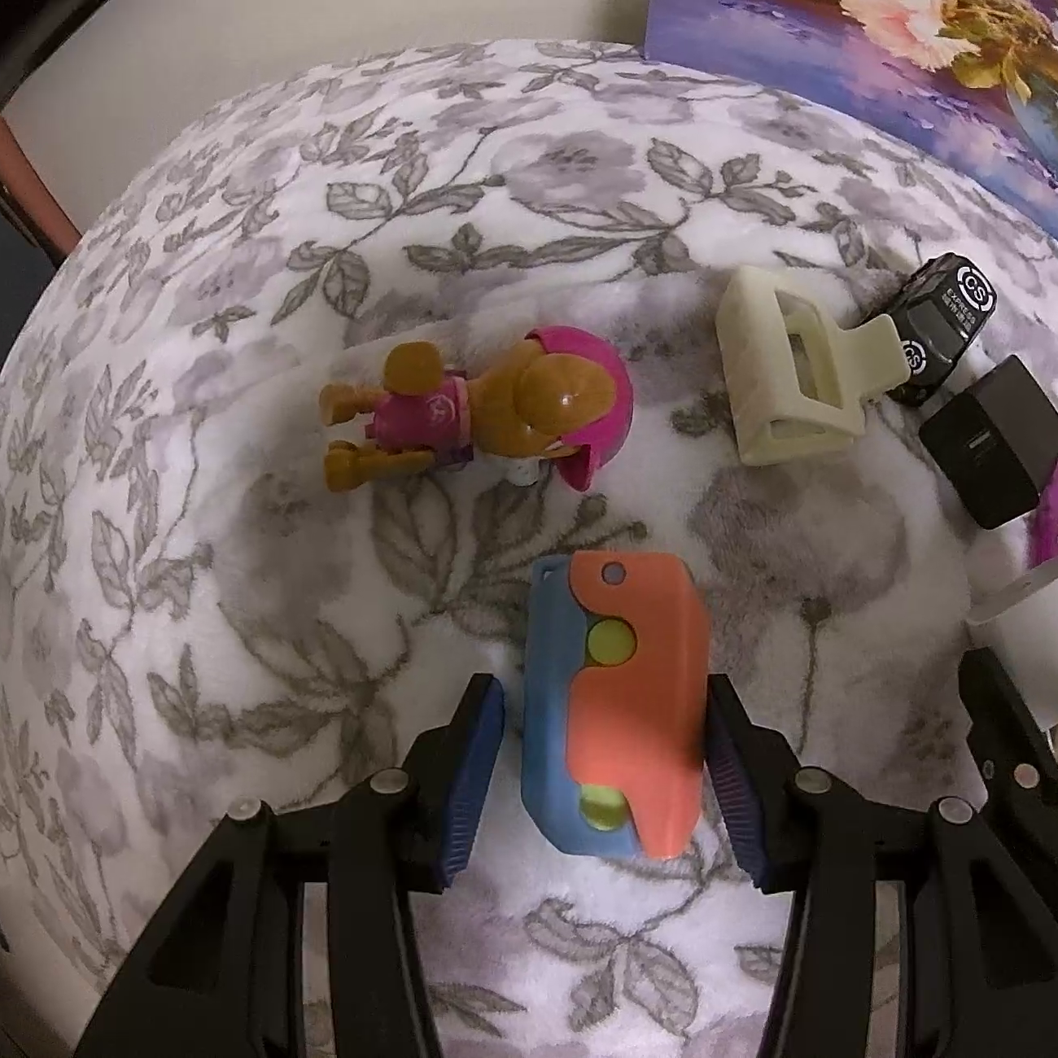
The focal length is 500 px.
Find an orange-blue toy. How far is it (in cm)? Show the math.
Location: (618, 633)
Endpoints: (525, 699), (704, 709)
Apparent size = sqrt((704 - 525)^2 + (709 - 699)^2) = 179 px
Actual size: about 4.0 cm
Depth = focal length * actual size / apparent size = 500 * 4.0 / 179 = 11.2 cm
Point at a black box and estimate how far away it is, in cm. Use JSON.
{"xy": [998, 439], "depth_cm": 11.0}
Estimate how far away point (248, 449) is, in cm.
13.7
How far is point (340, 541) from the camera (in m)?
0.131
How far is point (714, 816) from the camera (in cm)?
11.7
